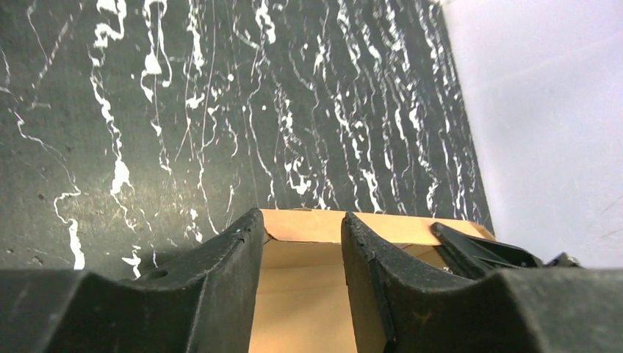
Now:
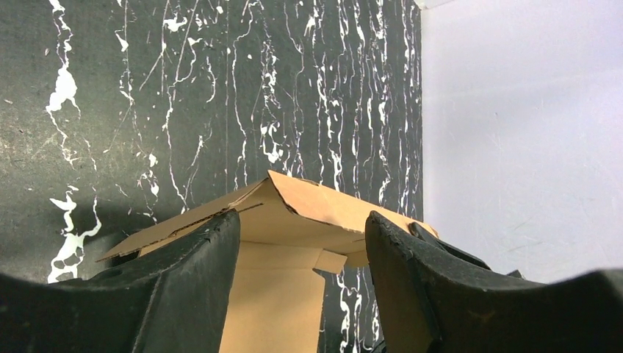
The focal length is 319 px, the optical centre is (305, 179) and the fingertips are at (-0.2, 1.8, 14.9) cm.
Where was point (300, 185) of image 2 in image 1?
[289, 215]
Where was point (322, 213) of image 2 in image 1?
[308, 234]
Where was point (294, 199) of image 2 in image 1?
[279, 228]
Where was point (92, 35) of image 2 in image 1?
[135, 130]
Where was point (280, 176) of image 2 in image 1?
[269, 211]
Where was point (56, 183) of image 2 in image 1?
[124, 246]
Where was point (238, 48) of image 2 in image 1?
[252, 104]
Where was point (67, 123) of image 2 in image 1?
[126, 199]
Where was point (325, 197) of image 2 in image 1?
[316, 219]
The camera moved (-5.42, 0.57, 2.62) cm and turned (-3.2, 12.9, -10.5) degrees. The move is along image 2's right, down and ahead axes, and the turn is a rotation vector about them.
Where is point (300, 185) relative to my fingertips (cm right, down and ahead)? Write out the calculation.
Match in image 1: (289, 215)
Lens distortion: small
Corrected for the turn = (289, 215) rotated by (3.2, -12.9, 10.5) degrees = (211, 188)
Shift in x = 211 − 300 = -89 px
Pixels from centre = 211 − 305 = -94 px
Depth = (focal length × move right − pixels from centre × move ahead) / shift = (319 × (-5.42) − (-94) × 2.62) / (-89) = (-1728.98 − (-246.28)) / (-89) = -1482.7 / (-89) = 16.7 cm
Right of the camera = (x − centre x) × depth / focal length = (300 − 305) × 16.7 / 319 = -0.3 cm
Down from the camera = (y − centre y) × depth / focal length = (185 − 179) × 16.7 / 319 = 0.3 cm
Offset = (right, down, depth) − fingertips = (-0.3, 0.3, 16.7) − (-0.2, 1.8, 14.9) = (-0.1, -1.5, 1.8) cm
Between the fingers? no
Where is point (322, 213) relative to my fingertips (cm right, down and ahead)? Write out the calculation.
Match in image 1: (308, 234)
Lens distortion: small
Corrected for the turn = (308, 234) rotated by (3.2, -12.9, 10.5) degrees = (227, 210)
Shift in x = 227 − 322 = -95 px
Pixels from centre = 227 − 305 = -78 px
Depth = (focal length × move right − pixels from centre × move ahead) / shift = (319 × (-5.42) − (-78) × 2.62) / (-95) = (-1728.98 − (-204.36)) / (-95) = -1524.62 / (-95) = 16.0 cm
Right of the camera = (x − centre x) × depth / focal length = (322 − 305) × 16.0 / 319 = 0.9 cm
Down from the camera = (y − centre y) × depth / focal length = (213 − 179) × 16.0 / 319 = 1.7 cm
Offset = (right, down, depth) − fingertips = (0.9, 1.7, 16.0) − (-0.2, 1.8, 14.9) = (1.1, -0.1, 1.1) cm
Between the fingers? maybe
